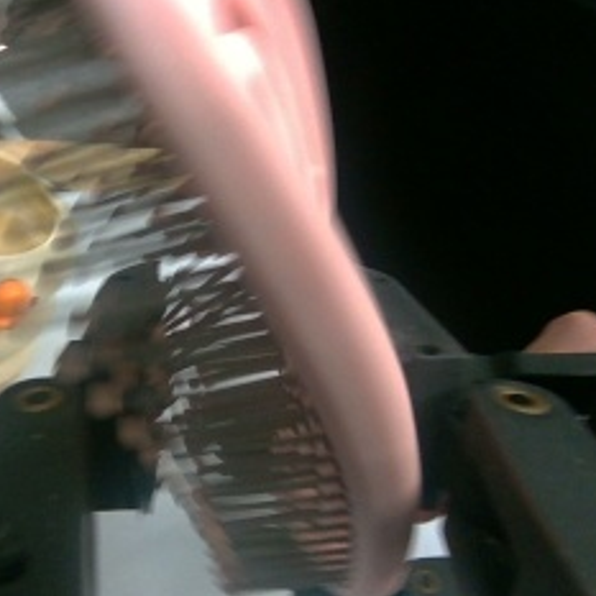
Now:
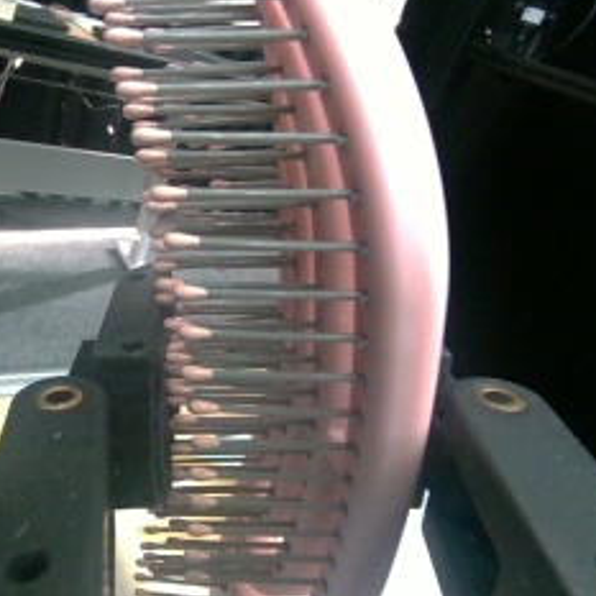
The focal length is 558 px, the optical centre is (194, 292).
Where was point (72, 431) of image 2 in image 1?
on the gripper
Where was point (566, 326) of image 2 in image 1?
[401, 162]
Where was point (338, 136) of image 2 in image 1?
moved
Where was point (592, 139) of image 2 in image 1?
out of view
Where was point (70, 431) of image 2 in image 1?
on the gripper
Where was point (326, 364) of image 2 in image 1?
moved
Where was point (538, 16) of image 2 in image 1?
out of view
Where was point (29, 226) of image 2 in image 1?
out of view
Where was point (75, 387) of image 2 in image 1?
on the gripper
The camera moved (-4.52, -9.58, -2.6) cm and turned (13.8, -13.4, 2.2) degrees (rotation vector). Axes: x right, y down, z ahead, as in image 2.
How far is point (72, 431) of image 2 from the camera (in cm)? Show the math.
Match in image 1: it moves with the camera, so can't triangulate
Estimated depth ~ 6.7 cm
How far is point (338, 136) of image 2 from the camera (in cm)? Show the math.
Match in image 1: it moved, so can't triangulate
Estimated depth ~ 6.9 cm
